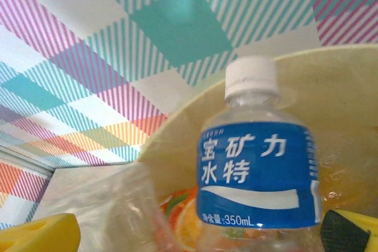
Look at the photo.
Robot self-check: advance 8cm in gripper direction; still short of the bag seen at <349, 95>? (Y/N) Y
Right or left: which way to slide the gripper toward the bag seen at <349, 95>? right
